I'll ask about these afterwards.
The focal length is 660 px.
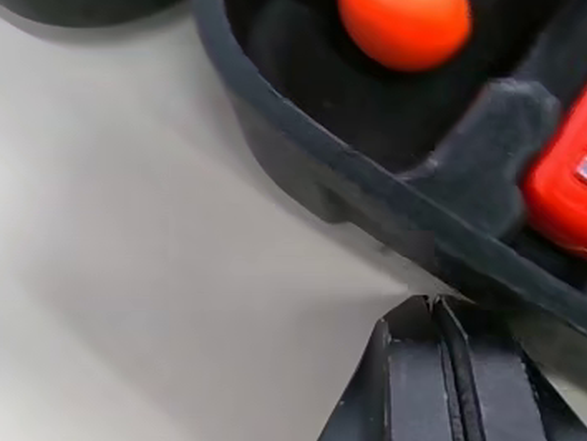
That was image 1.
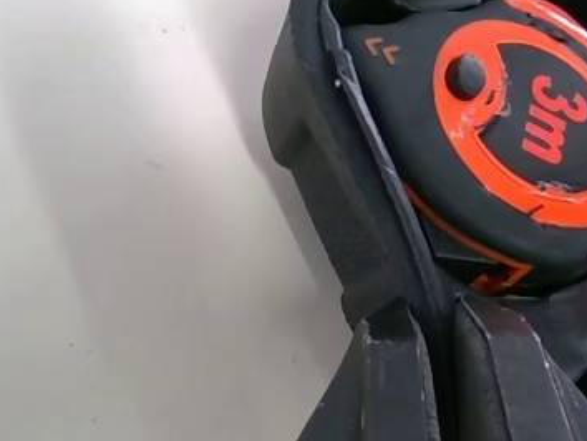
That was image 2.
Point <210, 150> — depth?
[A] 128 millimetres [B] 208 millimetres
[A]
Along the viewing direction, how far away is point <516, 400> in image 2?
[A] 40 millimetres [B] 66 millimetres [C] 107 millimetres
[B]
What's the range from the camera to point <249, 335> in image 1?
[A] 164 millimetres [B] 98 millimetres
[B]
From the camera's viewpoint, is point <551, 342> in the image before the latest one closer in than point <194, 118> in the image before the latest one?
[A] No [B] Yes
[B]
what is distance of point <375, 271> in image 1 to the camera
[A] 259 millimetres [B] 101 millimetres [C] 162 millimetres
[B]
